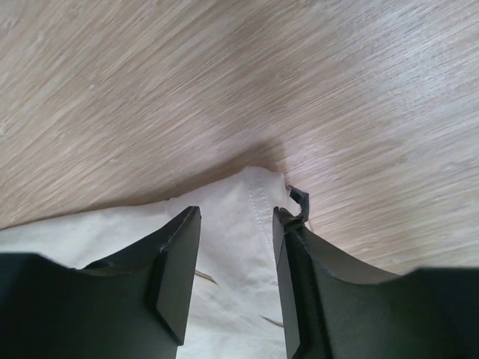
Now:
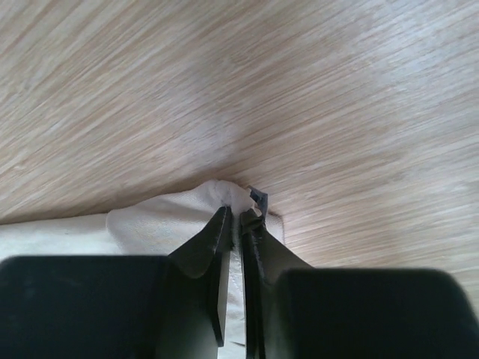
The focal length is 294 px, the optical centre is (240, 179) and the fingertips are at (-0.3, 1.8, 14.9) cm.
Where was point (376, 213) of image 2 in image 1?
[388, 192]
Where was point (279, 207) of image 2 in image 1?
[310, 189]
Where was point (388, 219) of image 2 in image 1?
[398, 197]
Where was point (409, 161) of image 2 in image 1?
[408, 146]
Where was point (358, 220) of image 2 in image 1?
[374, 198]
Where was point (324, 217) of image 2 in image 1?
[346, 197]
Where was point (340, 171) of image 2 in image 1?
[358, 156]
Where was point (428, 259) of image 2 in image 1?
[435, 235]
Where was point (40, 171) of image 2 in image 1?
[130, 162]
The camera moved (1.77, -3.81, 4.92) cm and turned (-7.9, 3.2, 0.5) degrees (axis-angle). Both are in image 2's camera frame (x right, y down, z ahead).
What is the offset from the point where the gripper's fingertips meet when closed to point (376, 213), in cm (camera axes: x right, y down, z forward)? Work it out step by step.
Match in image 1: (388, 192)
Lens distortion: small
Corrected for the turn = (388, 192) rotated by (7.9, -3.2, -0.5) degrees = (368, 150)
Parallax in y = 150 - 213 = -63 px
Pixels from centre = 150 - 179 = -29 px
Depth = (focal length · move down - pixels from centre · move ahead) / parallax = (294 · (-3.81) - (-29) · 4.92) / (-63) = (-1120.14 - (-142.68)) / (-63) = -977.46 / (-63) = 15.5 cm
Right of the camera = (x - centre x) · depth / focal length = (376 - 240) · 15.5 / 294 = 7.2 cm
Down from the camera = (y - centre y) · depth / focal length = (213 - 179) · 15.5 / 294 = 1.8 cm
From the fingertips = (right, down, depth) - fingertips = (7.2, 1.8, 15.5) - (-0.3, 1.8, 14.9) = (7.5, 0.0, 0.6) cm
Between the fingers? no
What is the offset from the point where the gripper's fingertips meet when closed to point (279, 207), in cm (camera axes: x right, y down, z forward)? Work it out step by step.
Match in image 1: (310, 189)
Lens distortion: small
Corrected for the turn = (310, 189) rotated by (7.9, -3.2, -0.5) degrees = (293, 148)
Parallax in y = 148 - 207 = -59 px
Pixels from centre = 148 - 179 = -31 px
Depth = (focal length · move down - pixels from centre · move ahead) / parallax = (294 · (-3.81) - (-31) · 4.92) / (-59) = (-1120.14 - (-152.52)) / (-59) = -967.62 / (-59) = 16.4 cm
Right of the camera = (x - centre x) · depth / focal length = (279 - 240) · 16.4 / 294 = 2.2 cm
Down from the camera = (y - centre y) · depth / focal length = (207 - 179) · 16.4 / 294 = 1.6 cm
From the fingertips = (right, down, depth) - fingertips = (2.2, 1.6, 16.4) - (-0.3, 1.8, 14.9) = (2.5, -0.2, 1.5) cm
Between the fingers? maybe
